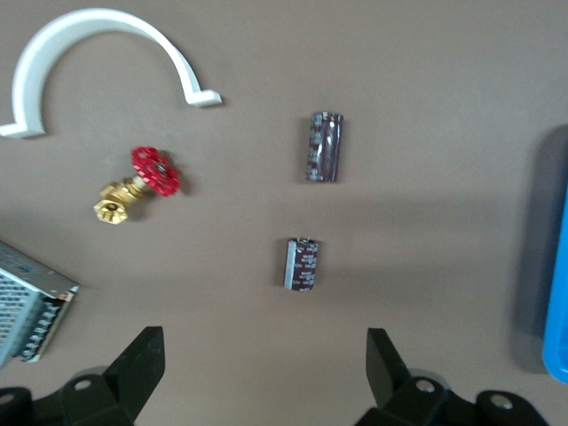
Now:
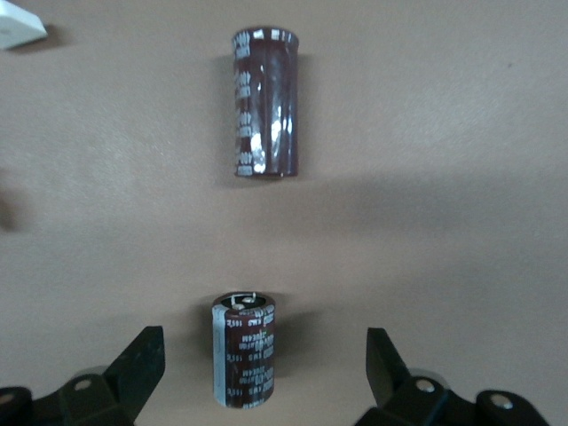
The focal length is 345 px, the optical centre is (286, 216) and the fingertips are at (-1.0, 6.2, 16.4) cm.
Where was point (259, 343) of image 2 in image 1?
[310, 260]
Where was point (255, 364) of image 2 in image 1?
[307, 269]
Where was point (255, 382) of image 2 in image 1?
[306, 278]
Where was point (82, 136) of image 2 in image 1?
[230, 150]
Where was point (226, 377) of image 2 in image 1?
[293, 274]
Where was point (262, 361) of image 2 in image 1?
[310, 269]
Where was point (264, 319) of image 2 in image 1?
[314, 249]
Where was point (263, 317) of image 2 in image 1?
[313, 247]
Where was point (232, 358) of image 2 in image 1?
[297, 265]
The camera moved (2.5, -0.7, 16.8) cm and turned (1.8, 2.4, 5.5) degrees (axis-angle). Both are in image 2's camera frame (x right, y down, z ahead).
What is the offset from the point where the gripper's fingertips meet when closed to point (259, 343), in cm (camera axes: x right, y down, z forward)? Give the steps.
Match in image 1: (310, 260)
Lens distortion: small
Without the rotation = (310, 260) rotated by (-1.8, -2.4, -5.5) degrees = (300, 269)
Parallax in y = 269 - 343 = -74 px
Pixels from centre = 269 - 216 = 53 px
Depth = (focal length · move down - pixels from centre · move ahead) / parallax = (345 · (-0.7) - 53 · 16.8) / (-74) = (-241.5 - 890.4) / (-74) = -1131.9 / (-74) = 15.3 cm
Right of the camera = (x - centre x) · depth / focal length = (259 - 286) · 15.3 / 345 = -1.2 cm
Down from the camera = (y - centre y) · depth / focal length = (343 - 216) · 15.3 / 345 = 5.6 cm
Offset = (right, down, depth) - fingertips = (-1.2, 5.6, 15.3) - (-1.0, 6.2, 16.4) = (-0.2, -0.6, -1.1) cm
Between the fingers? yes
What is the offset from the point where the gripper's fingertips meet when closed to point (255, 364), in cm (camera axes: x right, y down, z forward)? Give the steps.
Match in image 1: (307, 269)
Lens distortion: small
Without the rotation = (307, 269) rotated by (-1.8, -2.4, -5.5) degrees = (298, 278)
Parallax in y = 278 - 364 = -86 px
Pixels from centre = 278 - 216 = 62 px
Depth = (focal length · move down - pixels from centre · move ahead) / parallax = (345 · (-0.7) - 62 · 16.8) / (-86) = (-241.5 - 1041.6) / (-86) = -1283.1 / (-86) = 14.9 cm
Right of the camera = (x - centre x) · depth / focal length = (255 - 286) · 14.9 / 345 = -1.3 cm
Down from the camera = (y - centre y) · depth / focal length = (364 - 216) · 14.9 / 345 = 6.4 cm
Offset = (right, down, depth) - fingertips = (-1.3, 6.4, 14.9) - (-1.0, 6.2, 16.4) = (-0.3, 0.2, -1.5) cm
Between the fingers? yes
